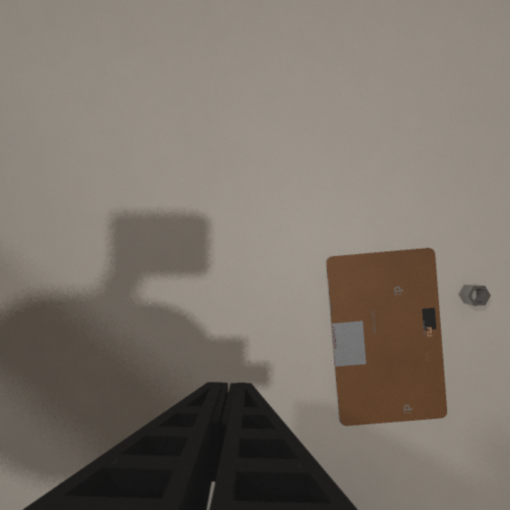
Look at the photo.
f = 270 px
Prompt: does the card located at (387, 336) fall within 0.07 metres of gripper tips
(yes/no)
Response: no

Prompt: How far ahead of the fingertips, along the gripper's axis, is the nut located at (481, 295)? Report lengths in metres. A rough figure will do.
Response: approx. 0.04 metres

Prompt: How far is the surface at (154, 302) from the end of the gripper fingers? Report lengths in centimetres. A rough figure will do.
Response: approx. 7 centimetres

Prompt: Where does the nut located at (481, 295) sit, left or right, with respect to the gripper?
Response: right

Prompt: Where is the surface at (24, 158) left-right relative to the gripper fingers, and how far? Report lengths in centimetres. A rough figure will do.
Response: 11 centimetres to the left

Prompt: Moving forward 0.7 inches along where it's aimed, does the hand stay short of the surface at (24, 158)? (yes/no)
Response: yes

